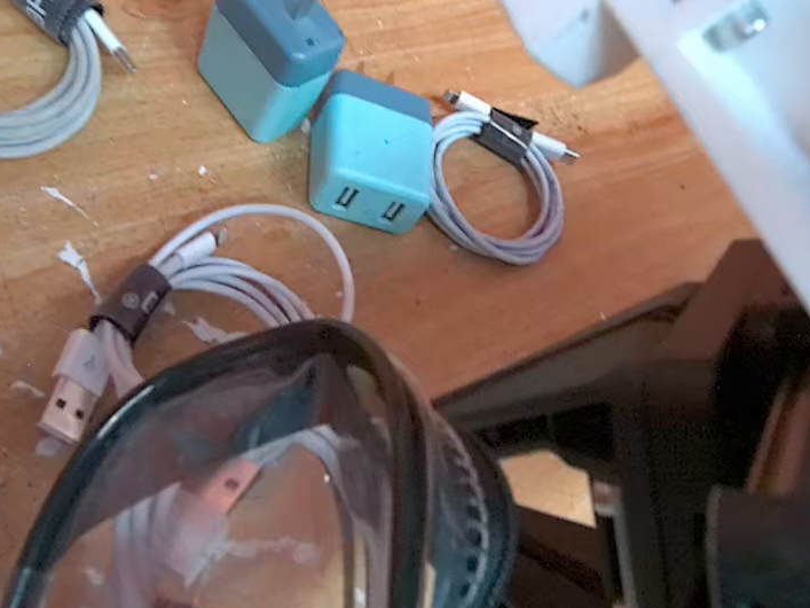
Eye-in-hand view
[request] Give me the width of the teal adapter seen at (374, 119), please. Answer in m. Answer in JSON.
[reply] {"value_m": 0.045}
